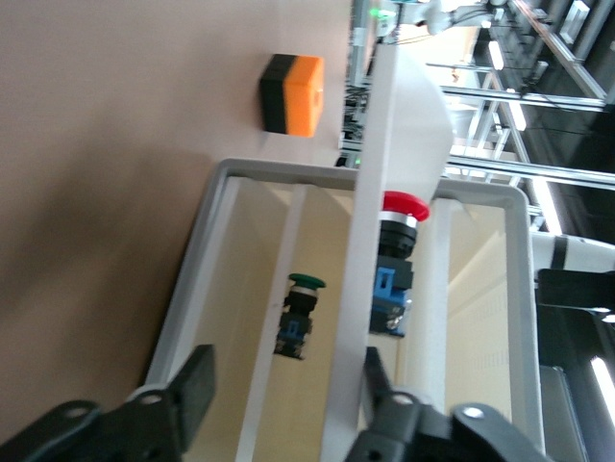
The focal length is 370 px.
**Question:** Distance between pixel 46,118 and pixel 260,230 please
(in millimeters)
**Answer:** 230 mm.

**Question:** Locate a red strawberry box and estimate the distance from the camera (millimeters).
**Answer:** Red strawberry box not found.

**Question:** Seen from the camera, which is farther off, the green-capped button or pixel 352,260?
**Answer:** The green-capped button.

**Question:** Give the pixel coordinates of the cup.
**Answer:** Not in this picture.

